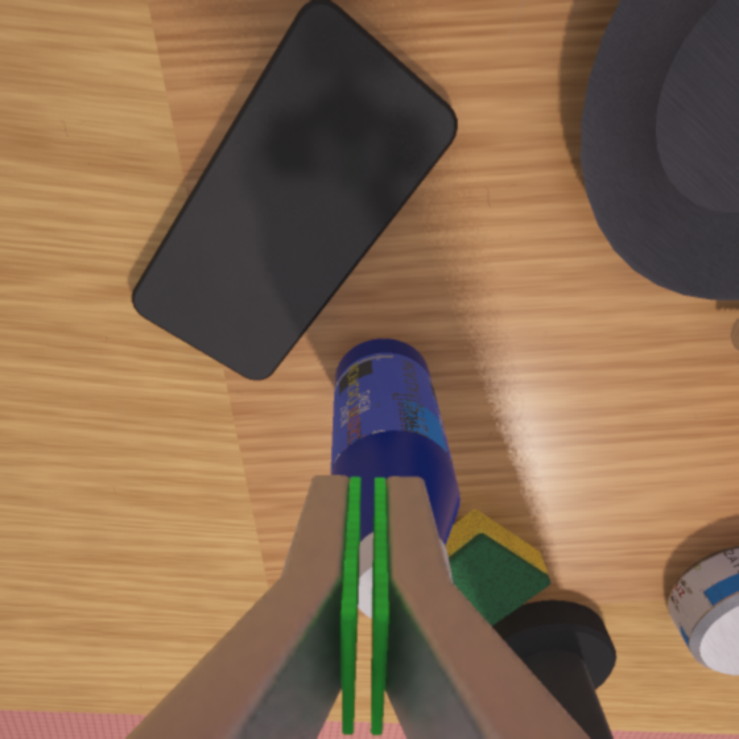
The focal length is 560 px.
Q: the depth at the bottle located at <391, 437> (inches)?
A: 7.7 in.
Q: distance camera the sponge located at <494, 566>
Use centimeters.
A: 30.9 cm.
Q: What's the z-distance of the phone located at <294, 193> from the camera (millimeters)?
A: 223 mm.
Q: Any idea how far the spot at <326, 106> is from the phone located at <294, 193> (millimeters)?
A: 34 mm.
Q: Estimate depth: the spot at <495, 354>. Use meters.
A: 0.271 m.
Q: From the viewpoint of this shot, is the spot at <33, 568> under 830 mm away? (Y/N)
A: Y.
